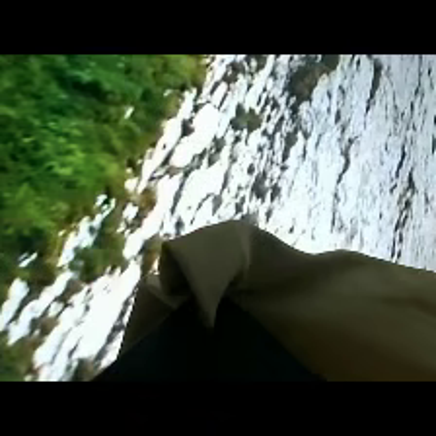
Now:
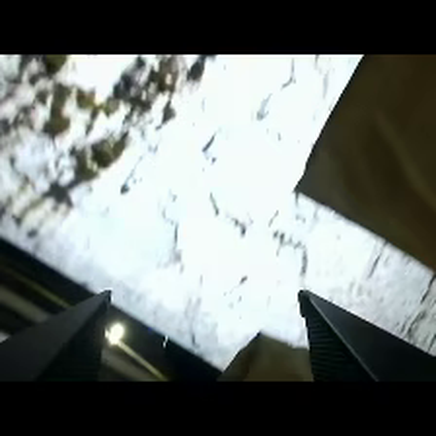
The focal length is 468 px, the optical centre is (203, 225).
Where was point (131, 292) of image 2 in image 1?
out of view
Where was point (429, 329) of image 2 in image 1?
out of view
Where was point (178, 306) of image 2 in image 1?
out of view
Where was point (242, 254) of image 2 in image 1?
out of view
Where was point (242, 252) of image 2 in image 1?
out of view
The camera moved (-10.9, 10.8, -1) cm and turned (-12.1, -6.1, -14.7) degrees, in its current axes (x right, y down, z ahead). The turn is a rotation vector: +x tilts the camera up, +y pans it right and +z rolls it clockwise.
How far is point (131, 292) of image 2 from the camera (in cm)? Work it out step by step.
Match in image 1: out of view, so can't triangulate
Estimated depth: about 38.1 cm
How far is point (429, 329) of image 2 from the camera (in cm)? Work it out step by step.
Match in image 1: out of view, so can't triangulate
Estimated depth: about 37.8 cm
